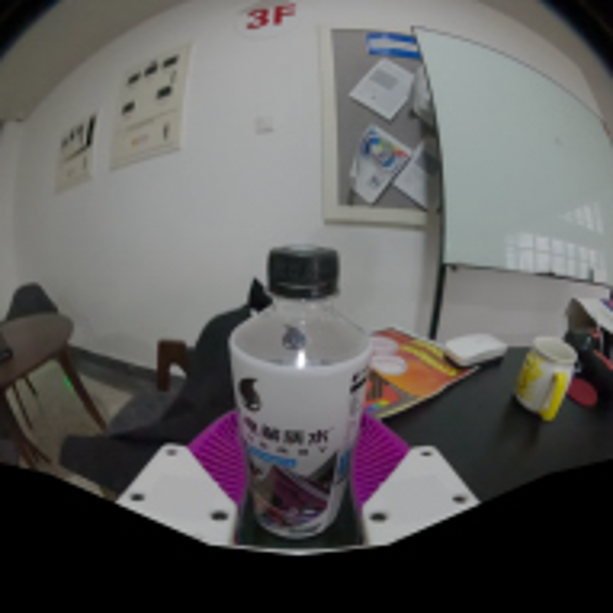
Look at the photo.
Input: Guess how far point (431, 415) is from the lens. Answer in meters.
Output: It's roughly 0.291 m from the lens.
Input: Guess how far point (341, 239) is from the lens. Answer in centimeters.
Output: 115.2 cm or so.
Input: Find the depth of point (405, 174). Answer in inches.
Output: About 39.6 in.
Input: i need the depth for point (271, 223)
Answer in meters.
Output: It's 1.182 m away.
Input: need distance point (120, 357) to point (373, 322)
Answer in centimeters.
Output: ~167.1 cm
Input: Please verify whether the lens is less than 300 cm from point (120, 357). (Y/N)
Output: Y
